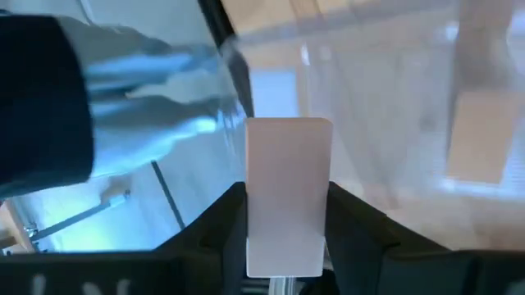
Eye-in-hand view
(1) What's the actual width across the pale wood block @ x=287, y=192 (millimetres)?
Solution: It's about 27 millimetres across.
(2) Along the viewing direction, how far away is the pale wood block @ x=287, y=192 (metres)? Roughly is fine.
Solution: That's 0.09 metres.
